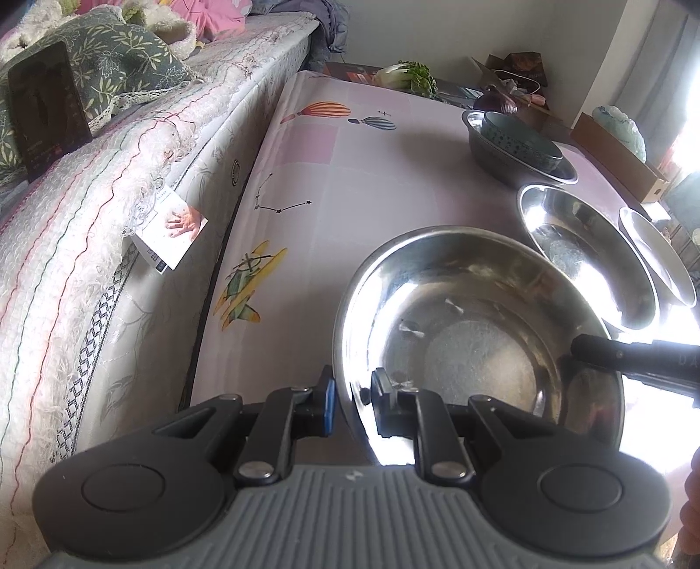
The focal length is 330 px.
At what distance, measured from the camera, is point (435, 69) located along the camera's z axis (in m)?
1.529

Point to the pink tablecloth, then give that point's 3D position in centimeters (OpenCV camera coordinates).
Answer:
(359, 184), at (0.5, -10.7, 29.3)

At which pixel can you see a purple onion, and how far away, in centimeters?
[494, 101], 58.4 centimeters

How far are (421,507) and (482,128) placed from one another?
41.6cm

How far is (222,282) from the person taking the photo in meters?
0.234

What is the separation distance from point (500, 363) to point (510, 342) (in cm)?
1.8

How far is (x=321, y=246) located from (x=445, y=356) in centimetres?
11.7

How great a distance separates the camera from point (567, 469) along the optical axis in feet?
0.172

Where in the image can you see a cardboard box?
[621, 153]

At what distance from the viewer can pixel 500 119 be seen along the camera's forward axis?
36.5 cm

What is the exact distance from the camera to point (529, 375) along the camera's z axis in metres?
0.186

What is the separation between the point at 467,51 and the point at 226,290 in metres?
2.012

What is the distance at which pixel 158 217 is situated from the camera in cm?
21.2

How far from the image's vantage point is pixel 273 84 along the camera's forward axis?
642mm

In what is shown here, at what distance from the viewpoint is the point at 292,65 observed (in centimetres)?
91.3

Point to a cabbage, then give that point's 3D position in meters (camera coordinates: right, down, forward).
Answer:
(406, 76), at (0.108, -0.455, 0.549)

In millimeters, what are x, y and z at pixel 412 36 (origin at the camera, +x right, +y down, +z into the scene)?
(330, -1471, 1377)

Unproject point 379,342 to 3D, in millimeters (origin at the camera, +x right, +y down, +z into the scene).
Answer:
(15, 24, 182)

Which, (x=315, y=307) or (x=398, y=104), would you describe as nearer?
(x=315, y=307)

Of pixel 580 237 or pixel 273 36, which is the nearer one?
pixel 580 237

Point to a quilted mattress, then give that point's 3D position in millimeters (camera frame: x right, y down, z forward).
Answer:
[109, 262], at (-138, -20, 146)

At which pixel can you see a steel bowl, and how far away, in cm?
(476, 342), 19.5 cm
